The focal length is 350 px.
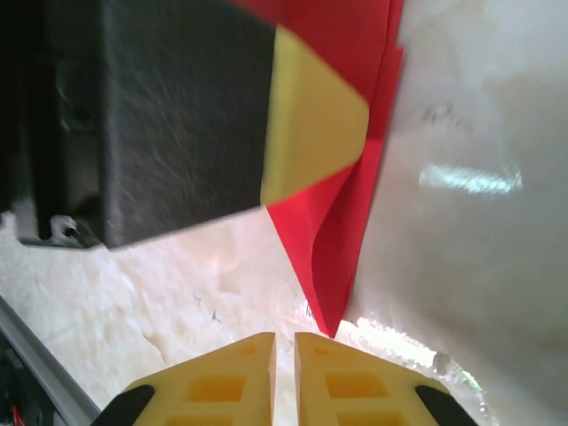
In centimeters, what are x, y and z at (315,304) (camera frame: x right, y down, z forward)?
(1.1, 3.2, 12.6)

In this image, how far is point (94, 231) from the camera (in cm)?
7.5

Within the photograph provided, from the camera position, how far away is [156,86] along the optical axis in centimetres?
6.2

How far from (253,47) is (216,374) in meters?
0.06

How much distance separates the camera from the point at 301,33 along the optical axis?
0.398 ft

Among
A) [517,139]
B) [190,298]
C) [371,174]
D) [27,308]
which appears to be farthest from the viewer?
[27,308]

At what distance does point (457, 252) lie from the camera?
0.10 metres

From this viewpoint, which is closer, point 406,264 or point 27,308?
point 406,264

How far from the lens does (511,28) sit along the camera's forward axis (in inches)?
3.35

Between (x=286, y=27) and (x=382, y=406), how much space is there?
121mm

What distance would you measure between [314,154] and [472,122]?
0.150ft

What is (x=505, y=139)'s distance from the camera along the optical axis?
8.8 cm

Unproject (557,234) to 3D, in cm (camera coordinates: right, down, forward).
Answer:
(6.6, 0.4, 8.3)

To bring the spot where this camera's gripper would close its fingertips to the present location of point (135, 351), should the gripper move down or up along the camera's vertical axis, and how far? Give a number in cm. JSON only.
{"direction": "down", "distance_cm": 4.7}

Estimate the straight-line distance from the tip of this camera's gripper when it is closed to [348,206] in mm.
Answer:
49

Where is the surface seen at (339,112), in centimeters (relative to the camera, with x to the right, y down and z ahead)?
(1.3, -2.5, 8.4)

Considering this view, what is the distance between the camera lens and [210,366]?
71 mm

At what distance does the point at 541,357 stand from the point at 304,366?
0.06m

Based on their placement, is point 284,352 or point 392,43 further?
point 284,352

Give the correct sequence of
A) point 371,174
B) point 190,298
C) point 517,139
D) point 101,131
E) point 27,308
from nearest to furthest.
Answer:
point 101,131 < point 517,139 < point 371,174 < point 190,298 < point 27,308

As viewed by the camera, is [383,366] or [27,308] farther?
[27,308]

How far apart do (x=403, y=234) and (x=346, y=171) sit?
0.03m

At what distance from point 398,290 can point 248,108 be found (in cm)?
7.3

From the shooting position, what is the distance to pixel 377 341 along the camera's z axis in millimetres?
113

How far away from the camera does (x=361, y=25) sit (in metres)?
0.11

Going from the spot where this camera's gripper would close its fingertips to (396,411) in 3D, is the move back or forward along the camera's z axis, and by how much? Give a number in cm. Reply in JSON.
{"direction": "back", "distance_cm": 3.7}

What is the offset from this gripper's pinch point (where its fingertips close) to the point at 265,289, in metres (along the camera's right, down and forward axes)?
(-0.008, -0.006, 0.049)
